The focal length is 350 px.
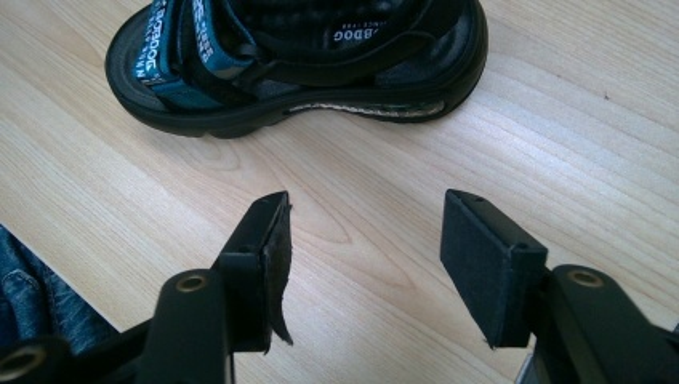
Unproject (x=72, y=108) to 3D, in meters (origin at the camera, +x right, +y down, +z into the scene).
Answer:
(-0.173, -0.054, 0.224)

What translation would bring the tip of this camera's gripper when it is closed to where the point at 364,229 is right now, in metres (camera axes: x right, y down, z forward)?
(0.004, 0.013, 0.070)

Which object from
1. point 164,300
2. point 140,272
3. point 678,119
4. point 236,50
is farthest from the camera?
point 140,272

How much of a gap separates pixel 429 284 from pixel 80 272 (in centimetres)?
20.4

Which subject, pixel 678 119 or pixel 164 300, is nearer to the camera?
pixel 164 300

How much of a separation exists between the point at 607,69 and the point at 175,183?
0.24 metres

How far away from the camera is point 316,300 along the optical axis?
0.597 feet

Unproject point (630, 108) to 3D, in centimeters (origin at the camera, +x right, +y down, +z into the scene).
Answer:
(14.1, -4.1, 16.8)

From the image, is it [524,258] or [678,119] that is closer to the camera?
[524,258]

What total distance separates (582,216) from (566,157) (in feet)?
0.10

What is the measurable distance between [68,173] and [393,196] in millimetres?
203

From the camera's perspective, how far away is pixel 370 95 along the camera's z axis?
0.16 m

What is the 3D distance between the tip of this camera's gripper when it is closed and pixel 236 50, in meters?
0.07

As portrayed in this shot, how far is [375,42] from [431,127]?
75 mm

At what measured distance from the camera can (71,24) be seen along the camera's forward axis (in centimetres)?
23.3

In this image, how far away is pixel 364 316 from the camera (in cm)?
17.7

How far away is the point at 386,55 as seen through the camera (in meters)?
0.12

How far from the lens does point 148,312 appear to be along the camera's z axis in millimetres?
197

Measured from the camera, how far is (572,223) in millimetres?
166

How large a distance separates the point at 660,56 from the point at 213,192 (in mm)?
239

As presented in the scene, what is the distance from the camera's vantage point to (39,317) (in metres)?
0.22

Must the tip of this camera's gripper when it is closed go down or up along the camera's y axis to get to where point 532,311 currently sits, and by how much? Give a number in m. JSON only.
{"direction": "down", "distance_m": 0.019}

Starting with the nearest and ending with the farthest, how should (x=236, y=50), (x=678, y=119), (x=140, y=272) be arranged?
(x=236, y=50) < (x=678, y=119) < (x=140, y=272)

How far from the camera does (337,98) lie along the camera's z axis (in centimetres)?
16.8

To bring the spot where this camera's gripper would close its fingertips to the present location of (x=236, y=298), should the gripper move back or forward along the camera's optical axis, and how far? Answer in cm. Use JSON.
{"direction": "back", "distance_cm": 4.1}

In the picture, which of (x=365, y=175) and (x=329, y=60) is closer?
(x=329, y=60)

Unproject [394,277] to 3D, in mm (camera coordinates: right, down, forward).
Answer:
(28, 44, 177)
